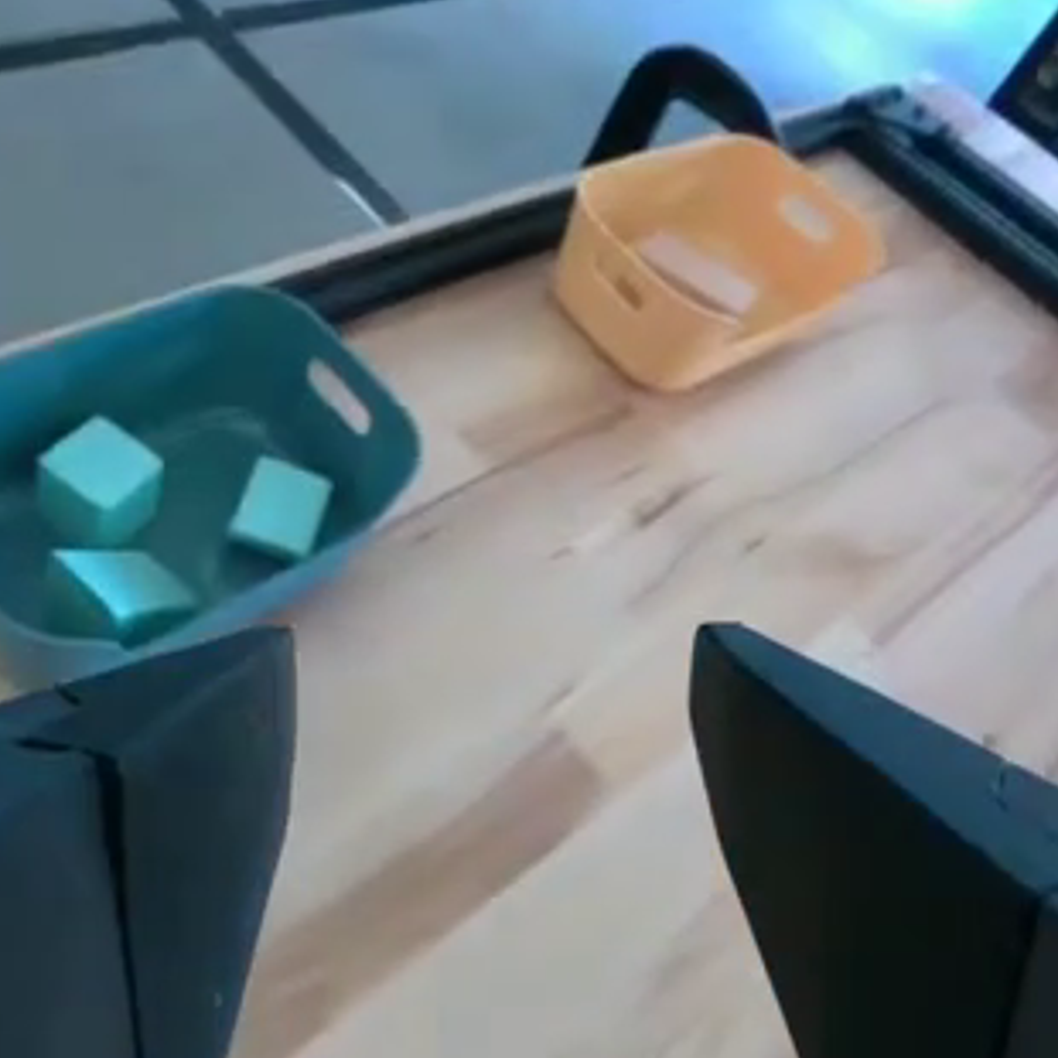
(1) If something struck the teal tray at (220, 373) on its right as seen in the photo, would the teal tray at (220, 373) move toward the edge or the middle of the frame?
Solution: the edge
(2) Which half of a non-mirrored copy of this photo contains the blue block at (97, 476), right or left?
Solution: left
